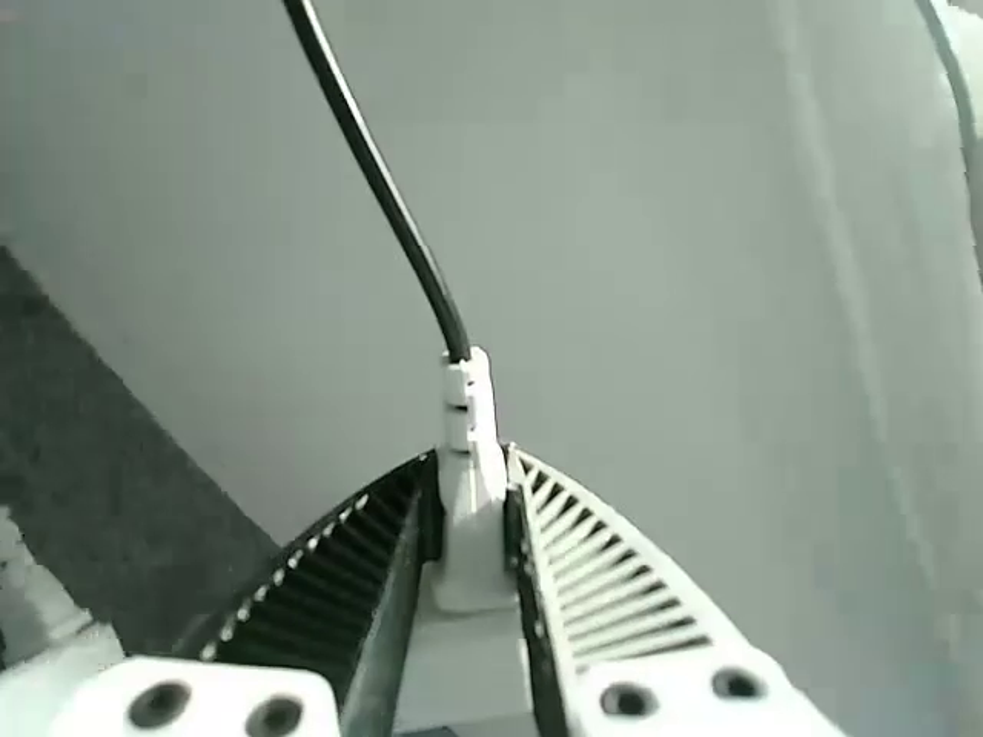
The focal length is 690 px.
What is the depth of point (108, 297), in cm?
33.6
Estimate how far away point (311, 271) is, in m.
0.32
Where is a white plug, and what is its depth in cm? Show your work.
Pixel: (472, 582)
Edges: (457, 364), (476, 611)
Size in pixels = √((476 - 457)² + (611 - 364)²) = 248 px
Real size ≈ 4.5 cm
Depth = focal length · real size / size in pixels = 690 · 4.5 / 248 = 12.5 cm
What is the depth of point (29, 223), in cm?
32.4
